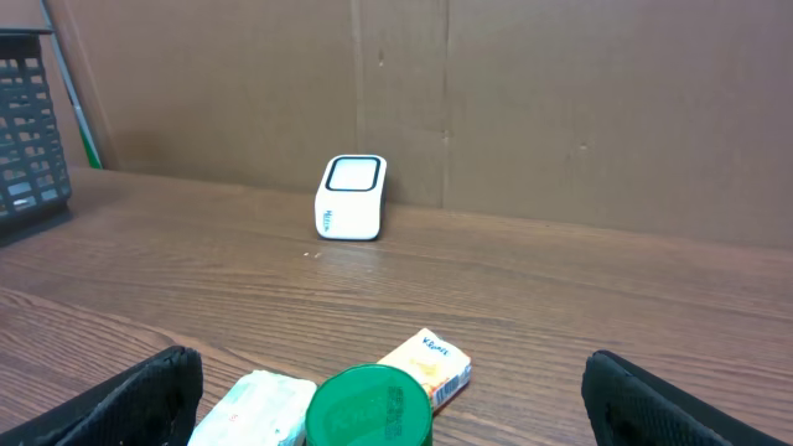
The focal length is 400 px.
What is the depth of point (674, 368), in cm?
33.3
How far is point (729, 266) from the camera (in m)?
0.472
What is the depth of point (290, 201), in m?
0.697
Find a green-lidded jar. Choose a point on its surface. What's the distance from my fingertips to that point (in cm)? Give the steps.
Where the fingertips would meet: at (391, 368), depth ≈ 9.5 cm
Green-lidded jar: at (369, 410), depth ≈ 20.6 cm
Forward = object depth − fingertip depth = 20.6 − 9.5 = 11.1 cm
Right of the fingertips ≈ -1.2 cm
Down from the fingertips ≈ 6.3 cm
Distance = √(forward² + right² + down²) = √(11.1² + (-1.2)² + 6.3²) = 12.8 cm
